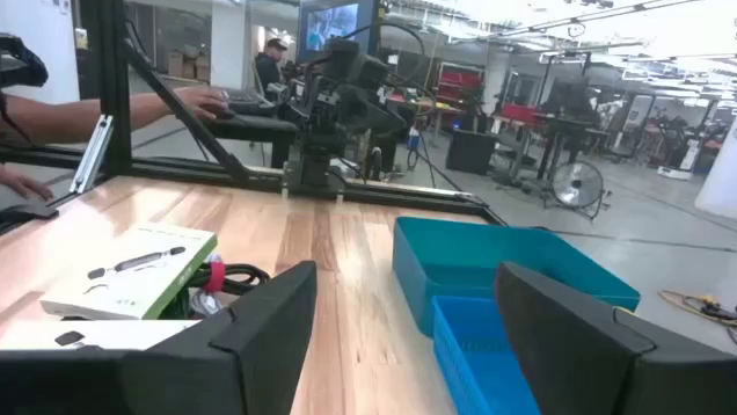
Could you tell me how far apart the spot at (262, 366) and the spot at (685, 142) really are? Answer in a sentence.
I'd say 497.6 centimeters.
Give me the depth of the spot at (262, 366). Tell me briefly.
6.8 centimeters or so.
Is the spot at (119, 296) further away from the camera than the spot at (518, 232)?
No
Estimate the camera's range to the spot at (174, 322). Tell me briefly.
Roughly 28.2 centimeters from the viewpoint.
Along the viewing direction, how far away is the spot at (591, 159)? Answer in a sentence.
The camera is 390.9 centimeters from the spot at (591, 159).
Give me the range from the camera to the spot at (685, 142). Tell me briefly.
377.6 centimeters.
Along the viewing direction, how far away is the spot at (484, 117)? Answer in a sentence.
I'd say 387.7 centimeters.
How far are the spot at (484, 117) and the spot at (174, 322) from each other? Answer in a sentence.
It's about 397.1 centimeters.
